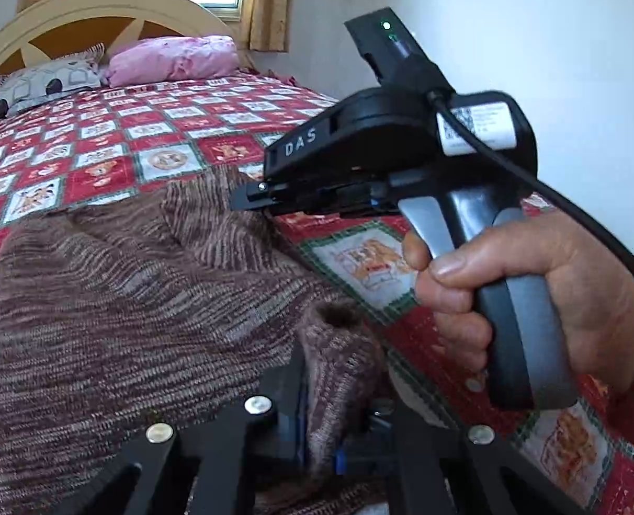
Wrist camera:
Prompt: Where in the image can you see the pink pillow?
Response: (x=174, y=58)

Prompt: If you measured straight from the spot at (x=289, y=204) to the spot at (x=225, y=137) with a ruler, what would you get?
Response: 32.3 centimetres

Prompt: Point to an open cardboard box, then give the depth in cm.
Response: This image doesn't seem to have an open cardboard box in it.

